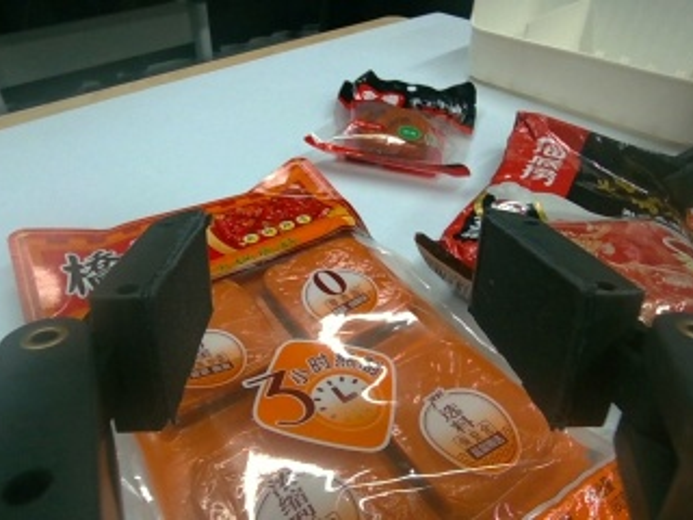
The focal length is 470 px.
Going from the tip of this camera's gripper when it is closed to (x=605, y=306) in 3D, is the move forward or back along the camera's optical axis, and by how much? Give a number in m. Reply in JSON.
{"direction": "back", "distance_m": 0.033}

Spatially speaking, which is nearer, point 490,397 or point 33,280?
point 490,397

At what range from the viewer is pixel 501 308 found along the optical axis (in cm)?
9.9

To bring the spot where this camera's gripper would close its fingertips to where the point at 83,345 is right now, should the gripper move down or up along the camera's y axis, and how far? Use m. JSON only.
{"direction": "down", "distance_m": 0.017}

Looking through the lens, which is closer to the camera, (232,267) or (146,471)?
(146,471)

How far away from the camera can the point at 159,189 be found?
0.31 metres

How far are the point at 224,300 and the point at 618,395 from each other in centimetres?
17.0

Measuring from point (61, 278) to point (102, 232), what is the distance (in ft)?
0.14

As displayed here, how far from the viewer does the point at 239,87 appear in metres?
0.44

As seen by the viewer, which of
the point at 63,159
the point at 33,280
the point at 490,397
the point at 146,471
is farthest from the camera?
the point at 63,159

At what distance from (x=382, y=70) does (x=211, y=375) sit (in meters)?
0.41

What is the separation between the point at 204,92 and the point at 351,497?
0.39 metres

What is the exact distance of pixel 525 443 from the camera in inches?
6.68

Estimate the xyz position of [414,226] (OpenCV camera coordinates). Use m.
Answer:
(0.041, -0.021, 0.293)

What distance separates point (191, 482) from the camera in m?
0.15

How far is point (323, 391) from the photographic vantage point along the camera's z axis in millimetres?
177

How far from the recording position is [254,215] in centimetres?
28.6

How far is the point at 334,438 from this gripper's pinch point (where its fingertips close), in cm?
8.3

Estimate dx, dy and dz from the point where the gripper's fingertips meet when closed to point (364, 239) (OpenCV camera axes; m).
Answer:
(0.013, -0.007, 0.158)

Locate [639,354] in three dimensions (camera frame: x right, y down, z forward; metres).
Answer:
(0.045, 0.014, 0.074)

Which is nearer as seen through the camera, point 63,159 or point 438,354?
point 438,354

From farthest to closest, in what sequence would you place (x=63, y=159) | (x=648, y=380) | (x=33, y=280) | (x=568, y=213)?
1. (x=63, y=159)
2. (x=568, y=213)
3. (x=33, y=280)
4. (x=648, y=380)

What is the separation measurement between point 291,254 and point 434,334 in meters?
0.08

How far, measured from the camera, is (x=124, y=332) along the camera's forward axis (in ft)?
0.23

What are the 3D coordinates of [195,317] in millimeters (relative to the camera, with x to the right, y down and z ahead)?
(-31, 12, 95)

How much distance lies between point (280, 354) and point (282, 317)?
0.02 m

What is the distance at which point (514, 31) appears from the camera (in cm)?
48.3
